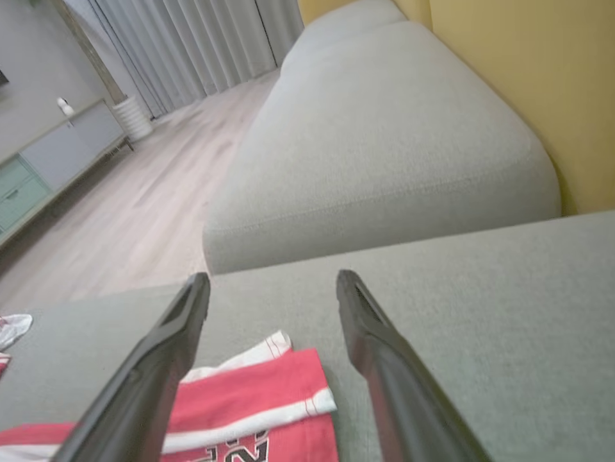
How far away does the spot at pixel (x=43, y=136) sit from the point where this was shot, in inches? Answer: Around 79.5 inches.
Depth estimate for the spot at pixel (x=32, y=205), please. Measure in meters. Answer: Around 1.871 meters.
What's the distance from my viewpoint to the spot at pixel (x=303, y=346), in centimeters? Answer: Around 25.3 centimeters.
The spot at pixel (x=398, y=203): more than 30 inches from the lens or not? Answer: No.
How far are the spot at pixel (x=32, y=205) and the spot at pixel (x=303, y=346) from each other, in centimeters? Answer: Around 244.1 centimeters.
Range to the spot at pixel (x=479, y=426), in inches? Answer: Around 7.0 inches.
